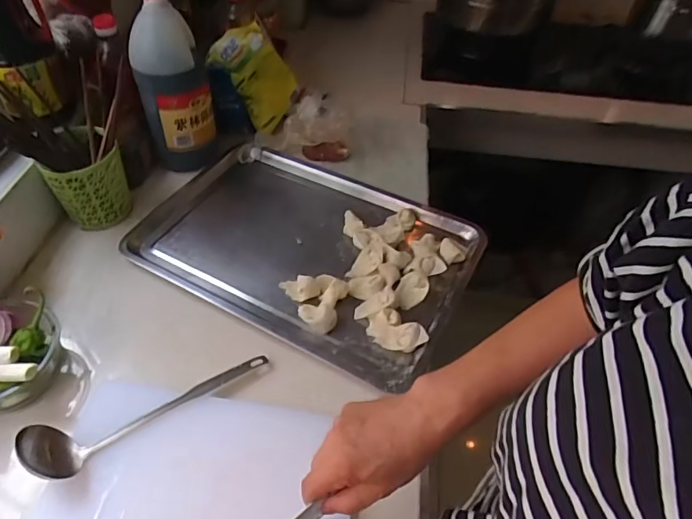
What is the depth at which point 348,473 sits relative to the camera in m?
0.387

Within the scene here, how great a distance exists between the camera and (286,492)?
52.8 centimetres

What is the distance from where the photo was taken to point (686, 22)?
1.174 m

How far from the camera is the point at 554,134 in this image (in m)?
1.164

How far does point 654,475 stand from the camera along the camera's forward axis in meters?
0.218

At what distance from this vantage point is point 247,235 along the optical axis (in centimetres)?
78.6

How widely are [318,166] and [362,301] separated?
309mm

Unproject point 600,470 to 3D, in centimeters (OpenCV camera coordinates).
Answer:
(11.7, 9.8, 23.7)

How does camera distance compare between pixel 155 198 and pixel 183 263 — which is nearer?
pixel 183 263

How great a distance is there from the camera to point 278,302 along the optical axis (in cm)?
69.7

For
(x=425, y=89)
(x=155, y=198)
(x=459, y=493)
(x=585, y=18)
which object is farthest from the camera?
(x=585, y=18)

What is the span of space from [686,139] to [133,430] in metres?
1.276

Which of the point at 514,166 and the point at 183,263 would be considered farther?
the point at 514,166

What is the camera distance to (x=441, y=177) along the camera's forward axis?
62.20 inches

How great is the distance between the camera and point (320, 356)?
637 mm

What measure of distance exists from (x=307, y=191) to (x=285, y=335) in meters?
0.314

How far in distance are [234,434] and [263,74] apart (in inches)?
27.38

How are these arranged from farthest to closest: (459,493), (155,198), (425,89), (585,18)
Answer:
(585,18) → (425,89) → (155,198) → (459,493)

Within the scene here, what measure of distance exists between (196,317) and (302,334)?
0.492 ft

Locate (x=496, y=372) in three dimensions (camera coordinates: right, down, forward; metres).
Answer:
(0.120, 0.091, 0.404)

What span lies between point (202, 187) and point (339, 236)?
0.273 metres

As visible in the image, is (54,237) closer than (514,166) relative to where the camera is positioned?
Yes

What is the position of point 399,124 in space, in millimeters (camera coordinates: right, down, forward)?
(110, -283, 1042)
